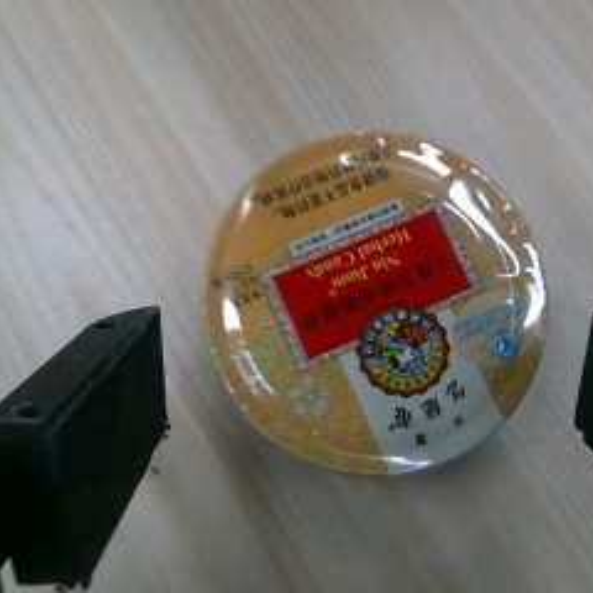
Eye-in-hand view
<question>What's the camera depth reading for the round candy tin? Round it. Spell it out.</question>
<answer>four inches</answer>
<question>Would the round candy tin go between two walls 4 inches apart? Reply YES or NO.</question>
<answer>YES</answer>
